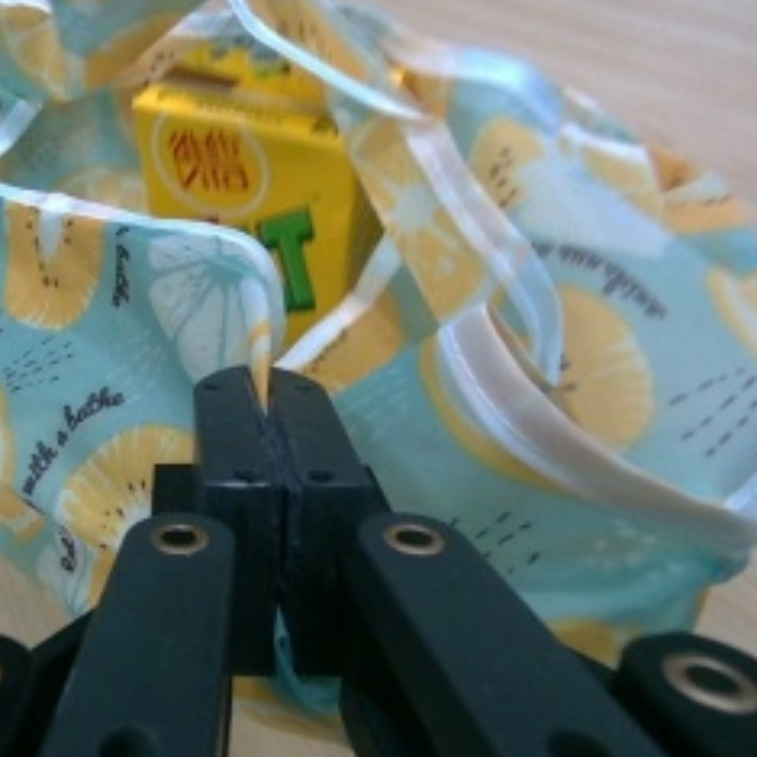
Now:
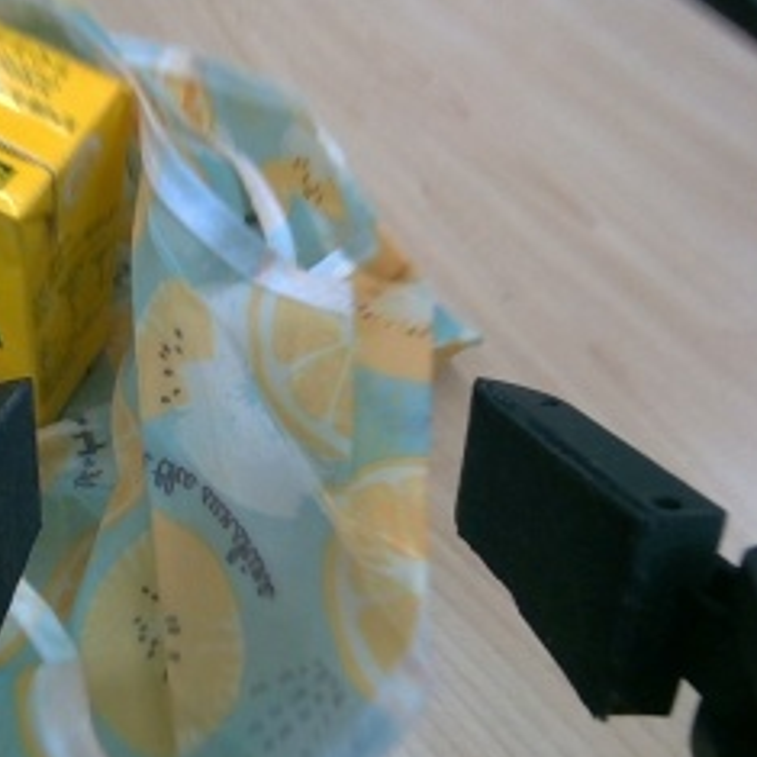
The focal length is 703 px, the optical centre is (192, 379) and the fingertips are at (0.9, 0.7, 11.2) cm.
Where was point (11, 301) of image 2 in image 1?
[333, 248]
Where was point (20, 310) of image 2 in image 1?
[340, 256]
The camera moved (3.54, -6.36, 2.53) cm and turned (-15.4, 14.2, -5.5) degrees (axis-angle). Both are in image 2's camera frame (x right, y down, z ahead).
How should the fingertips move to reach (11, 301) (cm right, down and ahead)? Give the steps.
Match in image 1: (333, 248)
Lens distortion: small
With the camera's turn undone = (333, 248) rotated by (15.4, -14.2, 5.5) degrees = (183, 49)
Disparity in y = 49 − 301 = -252 px
Pixels from centre = 49 − 379 = -330 px
Depth = (focal length × move down − pixels from centre × move ahead) / disparity = (703 × (-6.36) − (-330) × 2.53) / (-252) = (-4471.08 − (-834.9)) / (-252) = -3636.18 / (-252) = 14.4 cm
Right of the camera = (x − centre x) × depth / focal length = (11 − 192) × 14.4 / 703 = -3.7 cm
Down from the camera = (y − centre y) × depth / focal length = (301 − 379) × 14.4 / 703 = -1.6 cm
From the fingertips = (right, down, depth) − fingertips = (-3.7, -1.6, 14.4) − (0.9, 0.7, 11.2) = (-4.6, -2.3, 3.2) cm
Between the fingers? no
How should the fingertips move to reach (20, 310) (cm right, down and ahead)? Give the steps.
Match in image 1: (340, 256)
Lens distortion: small
With the camera's turn undone = (340, 256) rotated by (15.4, -14.2, 5.5) degrees = (189, 59)
Disparity in y = 59 − 310 = -251 px
Pixels from centre = 59 − 379 = -320 px
Depth = (focal length × move down − pixels from centre × move ahead) / disparity = (703 × (-6.36) − (-320) × 2.53) / (-251) = (-4471.08 − (-809.6)) / (-251) = -3661.48 / (-251) = 14.6 cm
Right of the camera = (x − centre x) × depth / focal length = (20 − 192) × 14.6 / 703 = -3.6 cm
Down from the camera = (y − centre y) × depth / focal length = (310 − 379) × 14.6 / 703 = -1.4 cm
From the fingertips = (right, down, depth) − fingertips = (-3.6, -1.4, 14.6) − (0.9, 0.7, 11.2) = (-4.5, -2.1, 3.4) cm
Between the fingers? no
